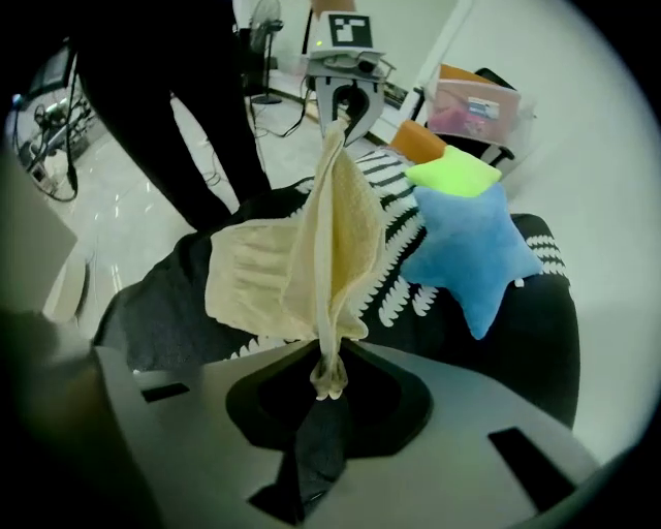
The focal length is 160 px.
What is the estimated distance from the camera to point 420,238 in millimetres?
380

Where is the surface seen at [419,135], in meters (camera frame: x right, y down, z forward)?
(0.355, -0.510, 0.472)

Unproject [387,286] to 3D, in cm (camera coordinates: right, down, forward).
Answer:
(11.6, 4.8, 30.8)

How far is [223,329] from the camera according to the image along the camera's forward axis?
0.671 feet

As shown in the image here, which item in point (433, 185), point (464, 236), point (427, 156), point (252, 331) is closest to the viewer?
point (252, 331)

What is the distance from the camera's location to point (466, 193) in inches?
11.98

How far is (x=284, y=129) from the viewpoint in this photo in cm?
123.8

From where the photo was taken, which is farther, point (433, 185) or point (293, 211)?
point (433, 185)

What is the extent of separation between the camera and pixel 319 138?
1.242m

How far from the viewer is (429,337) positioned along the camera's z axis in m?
0.286

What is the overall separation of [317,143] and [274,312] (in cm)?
152.5

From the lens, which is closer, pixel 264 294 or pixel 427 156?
pixel 264 294

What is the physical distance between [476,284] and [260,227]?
1.381 ft

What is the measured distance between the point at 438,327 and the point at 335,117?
434 millimetres

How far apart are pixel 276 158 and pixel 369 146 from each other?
0.902 meters

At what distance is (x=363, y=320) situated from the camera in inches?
10.83

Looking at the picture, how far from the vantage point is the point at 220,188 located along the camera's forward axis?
0.920 m

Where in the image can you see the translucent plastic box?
(507,102)

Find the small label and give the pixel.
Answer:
[476, 106]
